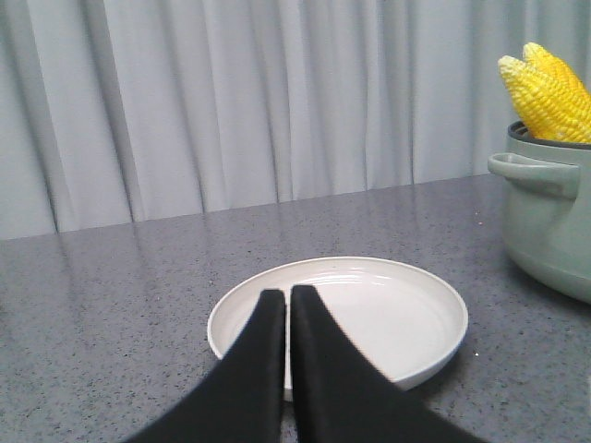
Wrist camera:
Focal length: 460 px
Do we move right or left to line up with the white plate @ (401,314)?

right

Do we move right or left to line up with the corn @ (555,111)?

right

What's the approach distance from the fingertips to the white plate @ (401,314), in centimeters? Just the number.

21.5

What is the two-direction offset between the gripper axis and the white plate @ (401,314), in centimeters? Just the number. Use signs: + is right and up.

(9.8, -15.4)

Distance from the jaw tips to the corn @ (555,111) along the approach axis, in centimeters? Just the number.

25.7

